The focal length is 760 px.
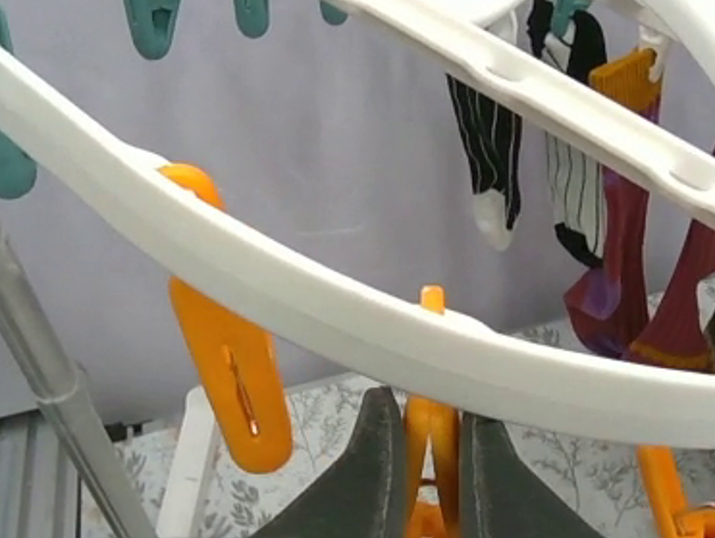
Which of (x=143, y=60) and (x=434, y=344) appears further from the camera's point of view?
(x=143, y=60)

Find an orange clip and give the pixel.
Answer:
(430, 490)

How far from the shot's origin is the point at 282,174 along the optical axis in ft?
2.038

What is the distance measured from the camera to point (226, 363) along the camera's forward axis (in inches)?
6.70

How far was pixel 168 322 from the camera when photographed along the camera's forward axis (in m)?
0.692

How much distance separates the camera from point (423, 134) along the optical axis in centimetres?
62.4

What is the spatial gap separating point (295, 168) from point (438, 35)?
0.413 m

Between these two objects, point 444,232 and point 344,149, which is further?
point 444,232

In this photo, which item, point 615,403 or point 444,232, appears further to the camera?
point 444,232

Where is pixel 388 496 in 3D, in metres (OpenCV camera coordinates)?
(0.004, 0.028, 0.092)

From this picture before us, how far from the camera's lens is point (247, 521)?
627mm

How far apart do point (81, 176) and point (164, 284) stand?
0.521 metres

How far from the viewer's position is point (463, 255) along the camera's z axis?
2.339ft

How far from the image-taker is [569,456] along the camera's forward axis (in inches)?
24.67

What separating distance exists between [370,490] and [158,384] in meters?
0.672

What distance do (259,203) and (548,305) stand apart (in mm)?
326

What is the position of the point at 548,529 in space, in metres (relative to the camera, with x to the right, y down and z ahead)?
(0.021, 0.028, 0.079)

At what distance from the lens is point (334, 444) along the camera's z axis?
0.673 m
